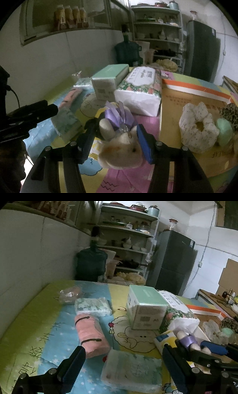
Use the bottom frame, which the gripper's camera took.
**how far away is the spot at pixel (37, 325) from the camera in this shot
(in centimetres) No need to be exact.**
about 19 centimetres

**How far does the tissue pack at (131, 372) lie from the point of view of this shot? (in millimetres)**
about 115 millimetres

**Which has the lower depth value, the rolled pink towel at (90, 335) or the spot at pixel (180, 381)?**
the spot at pixel (180, 381)

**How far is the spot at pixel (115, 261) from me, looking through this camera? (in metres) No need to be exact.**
about 1.43 metres

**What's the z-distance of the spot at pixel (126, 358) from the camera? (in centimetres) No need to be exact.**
about 13 centimetres

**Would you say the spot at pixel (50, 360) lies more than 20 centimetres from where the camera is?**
nope

